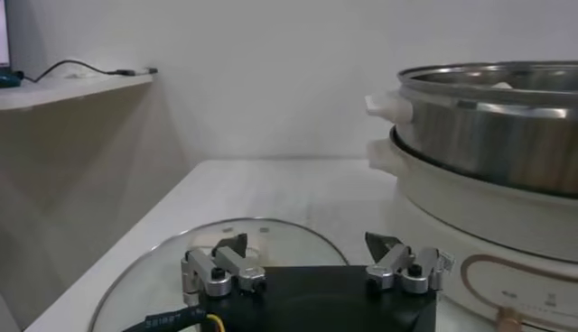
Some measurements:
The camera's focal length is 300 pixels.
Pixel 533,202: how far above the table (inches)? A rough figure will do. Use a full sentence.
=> Measured up from the table, pixel 533,202 is at 5in.
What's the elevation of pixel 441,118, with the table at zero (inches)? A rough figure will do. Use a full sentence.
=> Relative to the table, the height of pixel 441,118 is 7in.
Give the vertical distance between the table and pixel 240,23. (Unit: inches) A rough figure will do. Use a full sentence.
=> Pixel 240,23 is 12in above the table.
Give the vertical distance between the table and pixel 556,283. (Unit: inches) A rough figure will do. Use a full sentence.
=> Pixel 556,283 is 3in above the table.
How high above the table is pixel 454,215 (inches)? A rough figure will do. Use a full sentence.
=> Relative to the table, the height of pixel 454,215 is 4in.
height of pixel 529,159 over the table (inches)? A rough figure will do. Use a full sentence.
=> Pixel 529,159 is 7in above the table.
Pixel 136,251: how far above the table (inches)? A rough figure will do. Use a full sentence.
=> Measured up from the table, pixel 136,251 is at 0in.
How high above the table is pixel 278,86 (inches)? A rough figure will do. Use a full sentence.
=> Pixel 278,86 is 7in above the table.
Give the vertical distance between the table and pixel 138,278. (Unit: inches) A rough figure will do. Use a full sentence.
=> Relative to the table, the height of pixel 138,278 is 0in.
